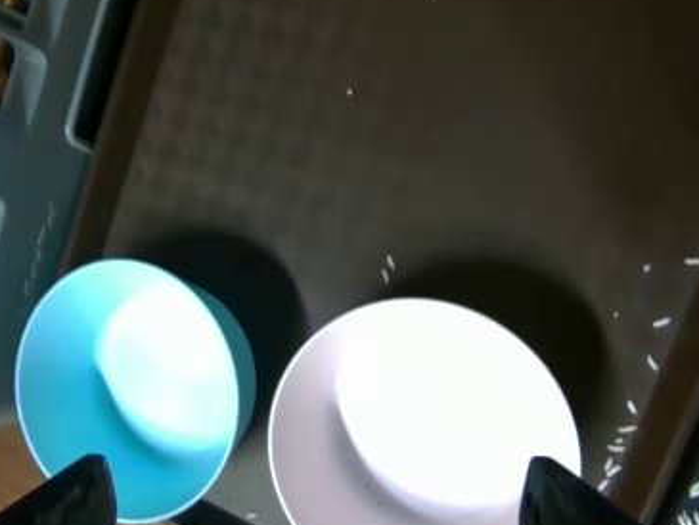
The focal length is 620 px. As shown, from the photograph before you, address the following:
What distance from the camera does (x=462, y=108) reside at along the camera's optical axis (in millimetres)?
282

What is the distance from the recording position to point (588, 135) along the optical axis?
0.268m

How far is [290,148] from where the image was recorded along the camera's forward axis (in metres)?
0.302

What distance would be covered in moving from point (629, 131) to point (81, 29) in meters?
0.250

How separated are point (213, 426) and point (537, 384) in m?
0.159

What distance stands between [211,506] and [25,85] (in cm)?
22.2

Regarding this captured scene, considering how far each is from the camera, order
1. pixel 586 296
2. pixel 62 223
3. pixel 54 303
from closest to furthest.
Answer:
pixel 586 296 → pixel 54 303 → pixel 62 223

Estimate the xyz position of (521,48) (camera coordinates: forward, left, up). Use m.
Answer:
(0.276, -0.074, 0.092)

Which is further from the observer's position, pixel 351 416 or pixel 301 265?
pixel 301 265

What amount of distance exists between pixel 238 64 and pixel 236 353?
0.475ft

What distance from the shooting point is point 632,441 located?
0.853 ft

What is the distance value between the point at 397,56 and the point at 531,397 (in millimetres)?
162

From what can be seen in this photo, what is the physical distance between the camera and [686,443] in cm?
25.5

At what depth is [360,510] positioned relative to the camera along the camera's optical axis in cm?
27.0

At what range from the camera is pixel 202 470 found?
11.12 inches

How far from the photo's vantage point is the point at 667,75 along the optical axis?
0.260 m

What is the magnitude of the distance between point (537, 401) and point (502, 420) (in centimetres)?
1.8

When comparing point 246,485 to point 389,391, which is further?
point 246,485

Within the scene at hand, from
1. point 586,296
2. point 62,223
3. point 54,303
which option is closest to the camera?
point 586,296

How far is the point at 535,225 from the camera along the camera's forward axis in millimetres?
272

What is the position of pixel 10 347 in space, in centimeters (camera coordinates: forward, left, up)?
(31.3, 17.8, -4.5)

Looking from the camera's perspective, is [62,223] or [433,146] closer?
[433,146]

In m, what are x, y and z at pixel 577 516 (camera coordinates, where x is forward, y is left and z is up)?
(0.076, -0.028, -0.031)
